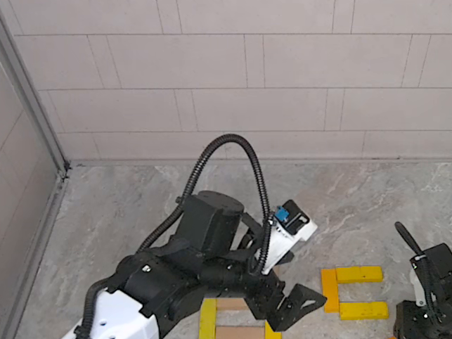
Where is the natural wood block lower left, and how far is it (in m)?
(227, 335), 0.943 m
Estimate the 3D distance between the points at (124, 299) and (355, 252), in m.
0.643
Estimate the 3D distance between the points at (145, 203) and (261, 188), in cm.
61.0
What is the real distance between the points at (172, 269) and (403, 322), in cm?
44.0
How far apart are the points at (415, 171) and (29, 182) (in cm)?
87.4
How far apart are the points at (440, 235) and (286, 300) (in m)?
0.564
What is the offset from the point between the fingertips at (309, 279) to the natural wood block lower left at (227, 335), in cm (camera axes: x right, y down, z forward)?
-14.0, 13.2, 21.3
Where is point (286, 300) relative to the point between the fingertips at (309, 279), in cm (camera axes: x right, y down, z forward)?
-3.3, 1.3, -9.1
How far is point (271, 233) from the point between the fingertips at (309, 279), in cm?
13.7
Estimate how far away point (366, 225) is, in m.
1.121
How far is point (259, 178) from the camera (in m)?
0.623
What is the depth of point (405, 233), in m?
0.818
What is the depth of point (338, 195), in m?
1.179
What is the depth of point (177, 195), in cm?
116.4
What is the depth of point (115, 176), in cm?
120.3
